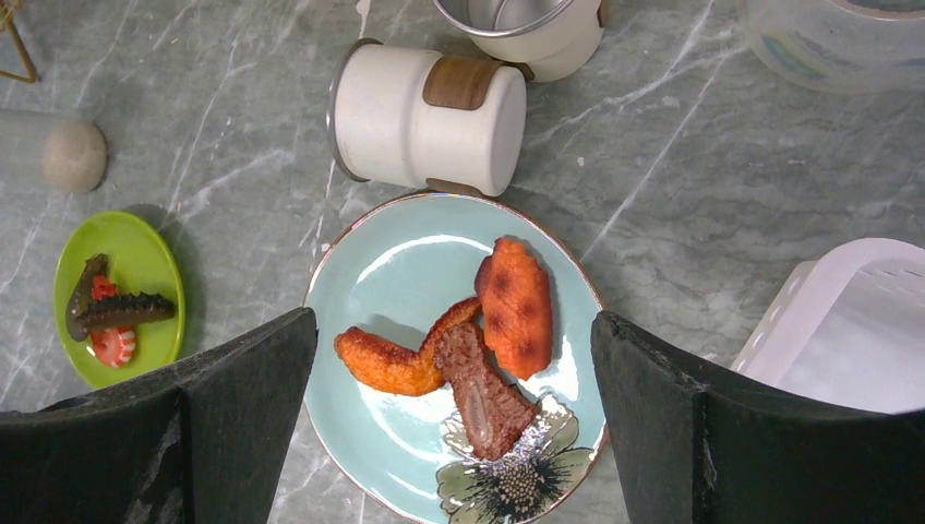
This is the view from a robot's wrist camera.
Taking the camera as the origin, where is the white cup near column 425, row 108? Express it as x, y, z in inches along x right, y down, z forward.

(-0.8, -2.8, 8.7)

